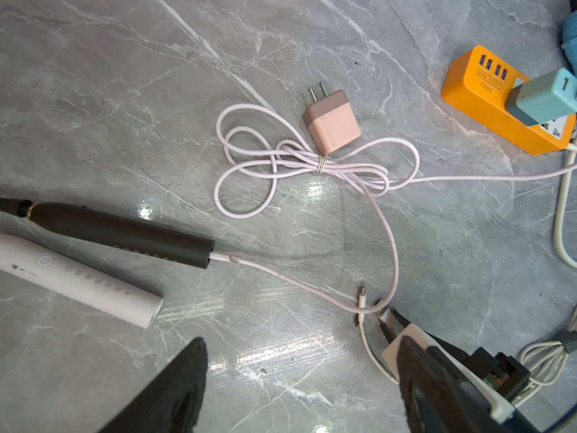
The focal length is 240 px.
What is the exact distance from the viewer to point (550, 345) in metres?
0.300

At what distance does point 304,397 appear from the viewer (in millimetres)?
252

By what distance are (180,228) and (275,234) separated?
8.7cm

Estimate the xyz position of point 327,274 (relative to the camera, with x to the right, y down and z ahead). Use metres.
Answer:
(0.042, 0.057, 0.253)

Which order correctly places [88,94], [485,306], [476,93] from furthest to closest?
[485,306]
[476,93]
[88,94]

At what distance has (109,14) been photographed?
0.719ft

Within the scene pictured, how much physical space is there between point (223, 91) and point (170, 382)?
0.742ft

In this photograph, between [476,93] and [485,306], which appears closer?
[476,93]

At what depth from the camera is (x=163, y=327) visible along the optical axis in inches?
9.09

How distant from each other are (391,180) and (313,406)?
0.239 m

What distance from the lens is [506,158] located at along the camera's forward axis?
286mm

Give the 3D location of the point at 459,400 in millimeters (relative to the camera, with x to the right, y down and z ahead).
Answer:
(45, 45, 61)

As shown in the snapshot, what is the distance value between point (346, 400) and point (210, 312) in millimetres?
170

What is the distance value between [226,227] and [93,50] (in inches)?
7.10

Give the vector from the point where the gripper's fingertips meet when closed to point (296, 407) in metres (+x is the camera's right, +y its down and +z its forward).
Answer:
(0.003, 0.134, 0.155)

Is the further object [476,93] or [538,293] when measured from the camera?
[538,293]

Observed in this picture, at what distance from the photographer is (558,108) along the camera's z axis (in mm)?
216

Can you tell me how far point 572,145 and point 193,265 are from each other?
461 mm

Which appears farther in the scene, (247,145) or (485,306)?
(485,306)

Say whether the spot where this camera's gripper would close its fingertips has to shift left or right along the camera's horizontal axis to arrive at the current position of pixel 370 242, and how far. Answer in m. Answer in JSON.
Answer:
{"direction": "right", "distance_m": 0.083}

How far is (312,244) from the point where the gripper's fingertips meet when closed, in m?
0.157

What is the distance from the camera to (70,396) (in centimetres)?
22.1

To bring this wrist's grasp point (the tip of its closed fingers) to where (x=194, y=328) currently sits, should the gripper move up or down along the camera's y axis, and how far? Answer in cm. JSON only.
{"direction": "down", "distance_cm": 4.9}

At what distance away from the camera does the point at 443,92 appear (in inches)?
10.47

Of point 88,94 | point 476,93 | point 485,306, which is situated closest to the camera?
point 88,94

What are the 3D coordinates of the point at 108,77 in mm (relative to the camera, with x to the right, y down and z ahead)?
(-155, -113, 220)

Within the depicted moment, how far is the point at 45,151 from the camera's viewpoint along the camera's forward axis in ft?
0.705
